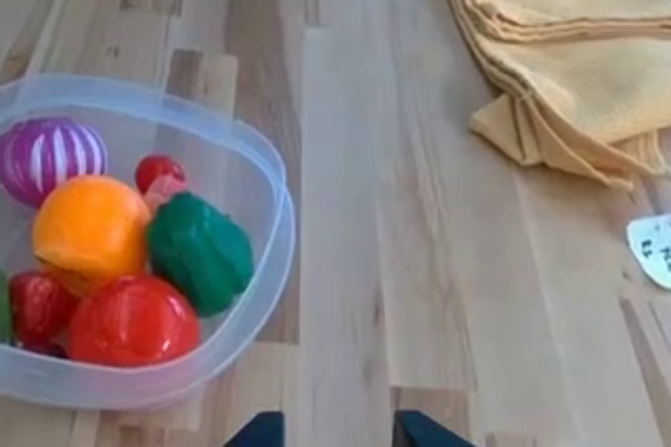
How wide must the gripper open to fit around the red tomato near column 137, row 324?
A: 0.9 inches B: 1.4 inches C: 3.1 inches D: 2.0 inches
D
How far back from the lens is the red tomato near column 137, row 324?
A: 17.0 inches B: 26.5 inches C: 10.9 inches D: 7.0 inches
C
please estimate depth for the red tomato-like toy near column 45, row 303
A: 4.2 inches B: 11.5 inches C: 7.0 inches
B
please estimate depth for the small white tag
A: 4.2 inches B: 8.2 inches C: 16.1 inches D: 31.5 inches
C
